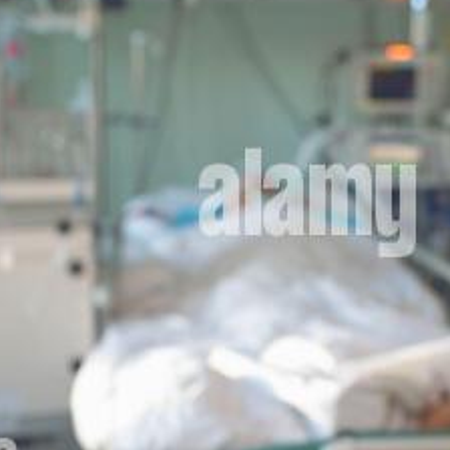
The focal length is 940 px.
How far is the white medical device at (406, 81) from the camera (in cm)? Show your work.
Opposite edges: (359, 81), (444, 81)
True size ≈ 32.8 cm
Size in pixels = 444 − 359 = 85 px
Distance = focal length × true size ÷ size in pixels = 940 × 32.8 ÷ 85 = 362.7 cm
